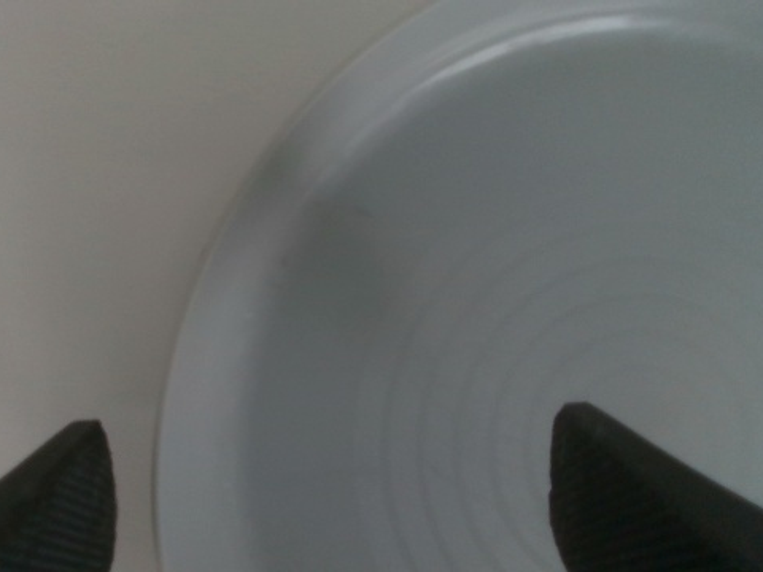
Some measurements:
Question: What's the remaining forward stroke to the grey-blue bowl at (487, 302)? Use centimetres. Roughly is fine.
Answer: approx. 4cm

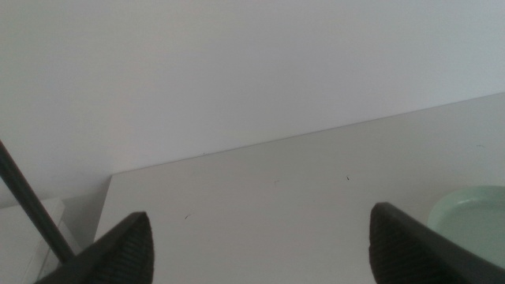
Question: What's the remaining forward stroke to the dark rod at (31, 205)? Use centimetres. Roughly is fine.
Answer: approx. 28cm

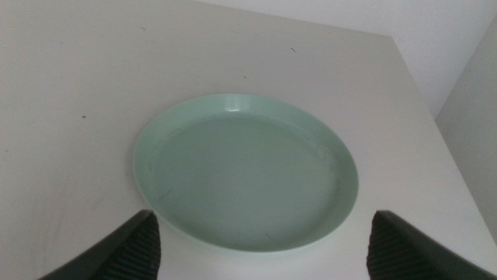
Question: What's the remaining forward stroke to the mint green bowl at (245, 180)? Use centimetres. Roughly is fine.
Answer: approx. 17cm

